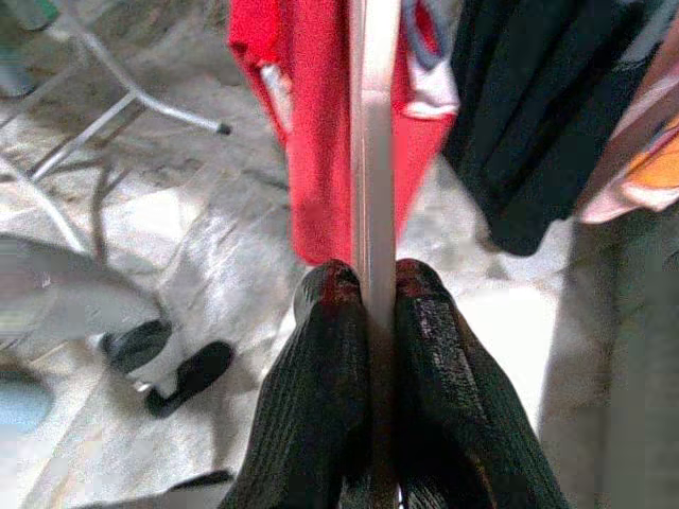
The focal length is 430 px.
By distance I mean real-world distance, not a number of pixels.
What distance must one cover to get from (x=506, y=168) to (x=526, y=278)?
12.65 inches

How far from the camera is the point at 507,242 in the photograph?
0.803 m

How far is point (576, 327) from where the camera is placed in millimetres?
889

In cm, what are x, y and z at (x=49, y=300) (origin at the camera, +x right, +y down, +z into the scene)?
(-26.7, 4.6, 39.4)

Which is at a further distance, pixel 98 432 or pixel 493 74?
pixel 98 432

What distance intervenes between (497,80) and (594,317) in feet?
1.826

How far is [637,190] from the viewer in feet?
1.978

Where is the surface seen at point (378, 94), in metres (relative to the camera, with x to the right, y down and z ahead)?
(0.008, -0.030, 0.082)

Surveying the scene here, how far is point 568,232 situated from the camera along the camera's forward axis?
1.002 metres

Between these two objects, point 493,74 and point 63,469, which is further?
point 63,469

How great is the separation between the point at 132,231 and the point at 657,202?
3.329 ft

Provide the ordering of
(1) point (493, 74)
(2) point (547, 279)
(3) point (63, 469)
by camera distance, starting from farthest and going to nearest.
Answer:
(2) point (547, 279)
(3) point (63, 469)
(1) point (493, 74)

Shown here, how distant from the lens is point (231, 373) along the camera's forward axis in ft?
2.772

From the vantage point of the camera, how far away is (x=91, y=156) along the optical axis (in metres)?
1.117

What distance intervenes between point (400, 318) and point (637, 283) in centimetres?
85.7

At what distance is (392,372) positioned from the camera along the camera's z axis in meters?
0.072

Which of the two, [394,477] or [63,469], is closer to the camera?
[394,477]

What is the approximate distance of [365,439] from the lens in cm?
6.2

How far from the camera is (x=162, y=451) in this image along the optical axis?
2.574 feet

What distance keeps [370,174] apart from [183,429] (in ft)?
2.803

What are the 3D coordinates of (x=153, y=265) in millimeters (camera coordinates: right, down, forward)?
(-416, 32, 961)

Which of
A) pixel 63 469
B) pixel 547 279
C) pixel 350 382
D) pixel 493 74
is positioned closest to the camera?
pixel 350 382

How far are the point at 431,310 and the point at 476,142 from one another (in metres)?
0.731
